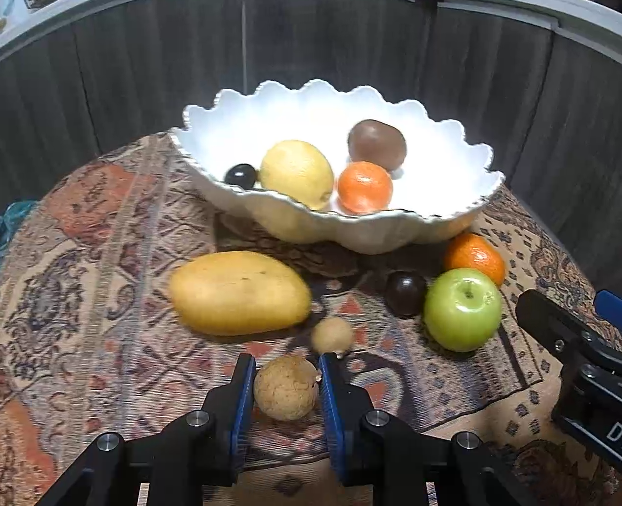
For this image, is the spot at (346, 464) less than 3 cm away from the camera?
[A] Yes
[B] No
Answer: [B] No
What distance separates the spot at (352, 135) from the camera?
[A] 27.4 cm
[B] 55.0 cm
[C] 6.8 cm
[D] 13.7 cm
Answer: [A] 27.4 cm
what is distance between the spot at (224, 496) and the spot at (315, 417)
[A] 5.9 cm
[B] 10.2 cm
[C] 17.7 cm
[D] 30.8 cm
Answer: [A] 5.9 cm
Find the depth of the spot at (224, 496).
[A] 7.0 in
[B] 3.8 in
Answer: [B] 3.8 in
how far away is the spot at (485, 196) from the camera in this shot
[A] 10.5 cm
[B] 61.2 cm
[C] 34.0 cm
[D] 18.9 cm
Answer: [D] 18.9 cm
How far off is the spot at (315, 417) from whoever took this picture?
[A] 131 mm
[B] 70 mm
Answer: [A] 131 mm
